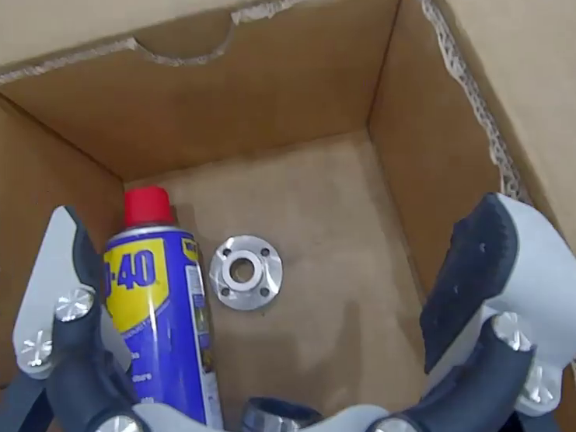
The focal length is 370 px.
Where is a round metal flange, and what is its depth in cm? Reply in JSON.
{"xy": [248, 270], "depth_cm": 28.2}
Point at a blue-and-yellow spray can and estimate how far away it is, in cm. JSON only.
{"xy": [155, 308], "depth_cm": 22.3}
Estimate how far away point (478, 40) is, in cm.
14.7
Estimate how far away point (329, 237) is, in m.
0.282
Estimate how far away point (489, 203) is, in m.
0.089
